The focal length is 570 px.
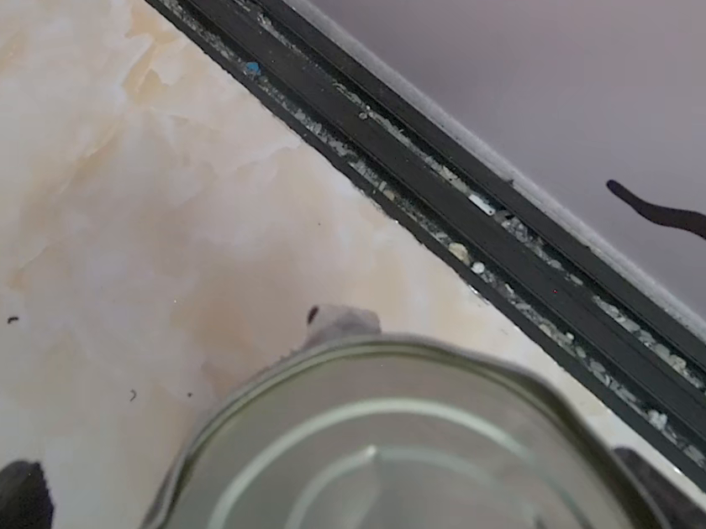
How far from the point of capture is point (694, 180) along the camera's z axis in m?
0.206

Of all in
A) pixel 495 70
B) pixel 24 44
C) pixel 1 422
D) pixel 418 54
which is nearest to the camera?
pixel 1 422

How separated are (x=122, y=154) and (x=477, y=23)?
0.465 ft

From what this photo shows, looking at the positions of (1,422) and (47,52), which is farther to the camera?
(47,52)

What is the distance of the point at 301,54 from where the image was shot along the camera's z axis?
260mm

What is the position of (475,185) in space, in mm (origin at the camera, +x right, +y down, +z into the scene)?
(56, -36, 263)

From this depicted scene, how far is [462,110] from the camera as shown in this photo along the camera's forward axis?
0.257 m

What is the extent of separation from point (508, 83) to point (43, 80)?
179 millimetres

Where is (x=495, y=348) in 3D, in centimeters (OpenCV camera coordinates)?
(4.6, 2.4, 19.6)

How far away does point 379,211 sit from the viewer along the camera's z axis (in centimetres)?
20.1

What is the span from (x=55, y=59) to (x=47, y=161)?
0.129ft

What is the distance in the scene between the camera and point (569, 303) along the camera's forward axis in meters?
0.238

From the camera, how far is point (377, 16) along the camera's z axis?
0.802ft

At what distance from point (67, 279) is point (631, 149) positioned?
0.202m

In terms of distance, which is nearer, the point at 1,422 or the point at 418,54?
the point at 1,422

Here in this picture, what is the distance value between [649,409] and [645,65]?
119 millimetres

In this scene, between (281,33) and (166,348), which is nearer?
(166,348)

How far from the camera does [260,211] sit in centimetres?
19.4

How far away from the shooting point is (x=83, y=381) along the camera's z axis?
0.564ft

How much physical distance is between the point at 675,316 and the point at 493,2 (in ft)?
0.501

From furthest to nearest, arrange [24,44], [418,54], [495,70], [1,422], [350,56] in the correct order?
1. [350,56]
2. [418,54]
3. [495,70]
4. [24,44]
5. [1,422]

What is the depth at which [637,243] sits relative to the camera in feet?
0.818

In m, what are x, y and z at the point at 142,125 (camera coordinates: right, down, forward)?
(-0.076, -0.047, 0.194)
